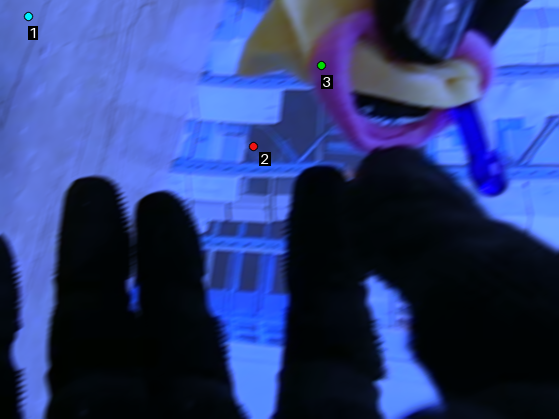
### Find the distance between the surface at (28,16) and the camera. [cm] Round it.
22 cm

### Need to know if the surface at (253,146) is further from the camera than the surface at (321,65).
yep

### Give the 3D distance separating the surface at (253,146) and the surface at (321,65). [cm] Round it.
48 cm

